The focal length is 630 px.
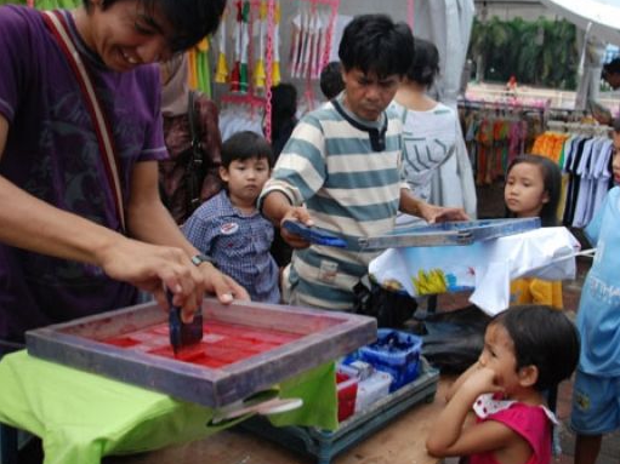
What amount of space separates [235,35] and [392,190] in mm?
3801

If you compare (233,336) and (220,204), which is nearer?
(233,336)

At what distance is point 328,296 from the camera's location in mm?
2391

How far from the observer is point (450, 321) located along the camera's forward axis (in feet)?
8.97

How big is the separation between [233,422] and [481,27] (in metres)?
10.9

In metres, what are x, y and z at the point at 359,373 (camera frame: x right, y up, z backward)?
(0.15, -0.43, -1.94)

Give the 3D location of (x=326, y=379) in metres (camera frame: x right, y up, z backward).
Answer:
(0.04, -0.35, -1.52)

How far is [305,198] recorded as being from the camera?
2242 mm

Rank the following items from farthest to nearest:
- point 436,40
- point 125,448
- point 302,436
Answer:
point 436,40 > point 302,436 > point 125,448

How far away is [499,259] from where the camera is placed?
7.28 feet

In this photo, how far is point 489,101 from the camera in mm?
9379

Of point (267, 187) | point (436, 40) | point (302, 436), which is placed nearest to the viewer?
point (302, 436)

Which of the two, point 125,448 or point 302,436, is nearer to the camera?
point 125,448

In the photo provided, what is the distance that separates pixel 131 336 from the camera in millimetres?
1385

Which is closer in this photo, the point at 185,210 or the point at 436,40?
the point at 185,210

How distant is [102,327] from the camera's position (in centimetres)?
134

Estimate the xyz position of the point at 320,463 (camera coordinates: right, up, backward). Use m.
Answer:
(0.03, -0.59, -1.64)

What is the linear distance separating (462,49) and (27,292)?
4.85 m

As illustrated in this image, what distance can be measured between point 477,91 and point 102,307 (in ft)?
38.8

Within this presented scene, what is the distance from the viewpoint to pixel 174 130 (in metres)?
4.43

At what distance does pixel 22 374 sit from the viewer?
3.89 ft

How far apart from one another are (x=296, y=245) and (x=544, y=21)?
10160 millimetres

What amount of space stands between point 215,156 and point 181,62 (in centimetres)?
75
